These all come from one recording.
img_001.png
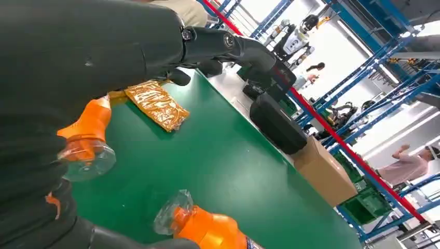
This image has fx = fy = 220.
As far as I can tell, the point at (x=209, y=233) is 11.0 inches from the camera.
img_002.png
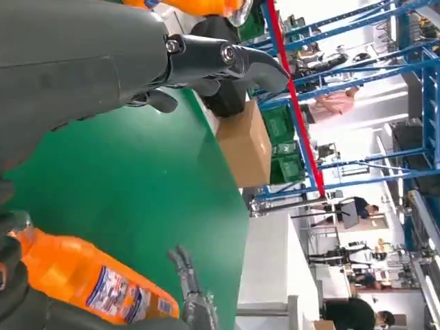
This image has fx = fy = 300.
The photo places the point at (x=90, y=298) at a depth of 12.9 inches.
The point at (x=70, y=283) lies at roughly 12.2 inches from the camera.
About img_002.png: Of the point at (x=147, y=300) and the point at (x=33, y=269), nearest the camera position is the point at (x=33, y=269).
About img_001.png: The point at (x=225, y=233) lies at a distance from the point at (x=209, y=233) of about 0.8 inches.
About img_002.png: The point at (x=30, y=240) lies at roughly 11.6 inches from the camera.
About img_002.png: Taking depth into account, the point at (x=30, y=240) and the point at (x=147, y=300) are 7.4 inches apart.
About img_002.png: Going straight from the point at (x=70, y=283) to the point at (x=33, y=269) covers 1.6 inches.
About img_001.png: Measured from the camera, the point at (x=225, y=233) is 11.3 inches away.
